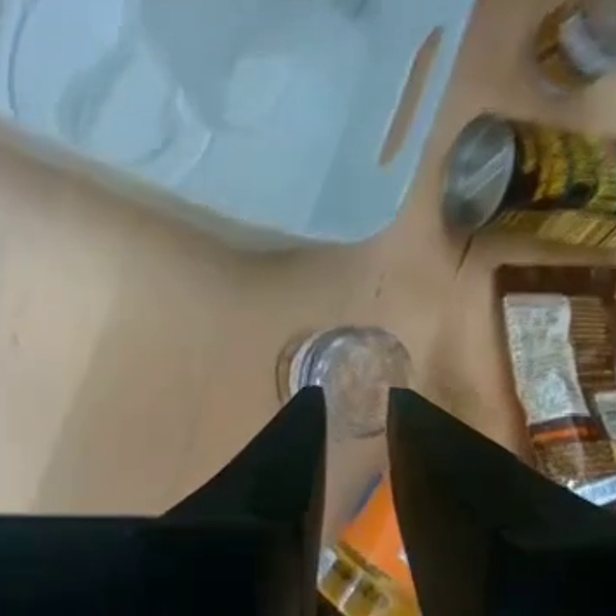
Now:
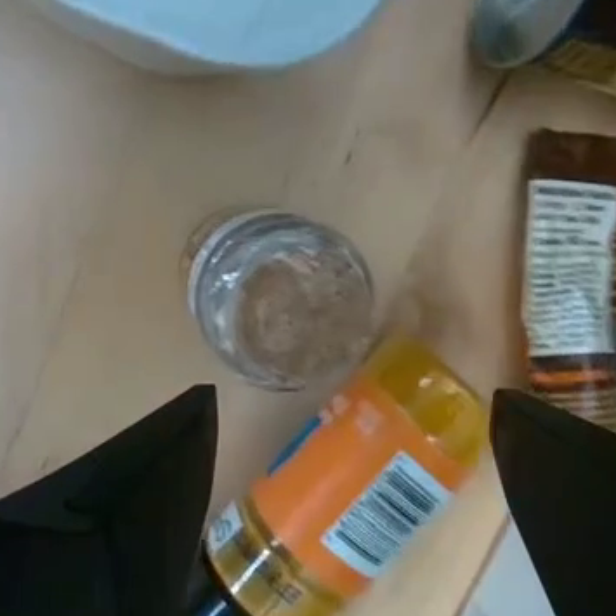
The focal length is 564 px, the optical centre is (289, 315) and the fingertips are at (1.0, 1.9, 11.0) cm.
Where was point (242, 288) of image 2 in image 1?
[332, 369]
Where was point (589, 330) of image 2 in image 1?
[567, 398]
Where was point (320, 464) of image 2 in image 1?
[386, 505]
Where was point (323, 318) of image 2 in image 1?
[385, 382]
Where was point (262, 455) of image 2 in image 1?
[345, 509]
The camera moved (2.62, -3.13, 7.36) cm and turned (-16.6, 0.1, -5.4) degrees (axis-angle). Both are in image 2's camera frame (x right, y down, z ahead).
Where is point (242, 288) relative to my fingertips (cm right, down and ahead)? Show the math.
Same point in image 1: (332, 369)
Lens distortion: small
With the camera's turn undone = (332, 369) rotated by (16.6, -0.1, 5.4) degrees = (334, 208)
Disparity in x = 334 - 242 = 92 px
Pixels from centre = 334 - 289 = 45 px
Depth = (focal length * move right - pixels from centre * move ahead) / disparity = (564 * 2.62 - 45 * 7.36) / 92 = (1477.68 - 331.2) / 92 = 1146.48 / 92 = 12.5 cm
Right of the camera = (x - centre x) * depth / focal length = (242 - 289) * 12.5 / 564 = -1.0 cm
Down from the camera = (y - centre y) * depth / focal length = (288 - 315) * 12.5 / 564 = -0.6 cm
Offset = (right, down, depth) - fingertips = (-1.0, -0.6, 12.5) - (1.0, 1.9, 11.0) = (-2.0, -2.5, 1.5) cm
Is that point where the fingertips would close? no
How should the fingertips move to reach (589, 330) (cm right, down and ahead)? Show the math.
Same point in image 1: (567, 398)
Lens distortion: small
With the camera's turn undone = (567, 398) rotated by (16.6, -0.1, 5.4) degrees = (563, 259)
Disparity in y = 259 - 330 = -71 px
Pixels from centre = 259 - 315 = -56 px
Depth = (focal length * move down - pixels from centre * move ahead) / disparity = (564 * (-3.13) - (-56) * 7.36) / (-71) = (-1765.32 - (-412.16)) / (-71) = -1353.16 / (-71) = 19.1 cm
Right of the camera = (x - centre x) * depth / focal length = (589 - 289) * 19.1 / 564 = 10.2 cm
Down from the camera = (y - centre y) * depth / focal length = (330 - 315) * 19.1 / 564 = 0.5 cm
Offset = (right, down, depth) - fingertips = (10.2, 0.5, 19.1) - (1.0, 1.9, 11.0) = (9.2, -1.4, 8.1) cm
Is that point where the fingertips would close? no
